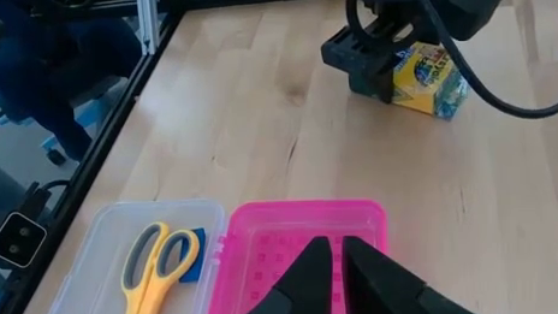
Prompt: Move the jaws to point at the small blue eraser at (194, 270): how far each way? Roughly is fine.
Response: Shift it 0.11 metres to the left and 0.14 metres down.

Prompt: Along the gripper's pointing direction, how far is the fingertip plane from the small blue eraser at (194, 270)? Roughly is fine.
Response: 0.21 metres forward.

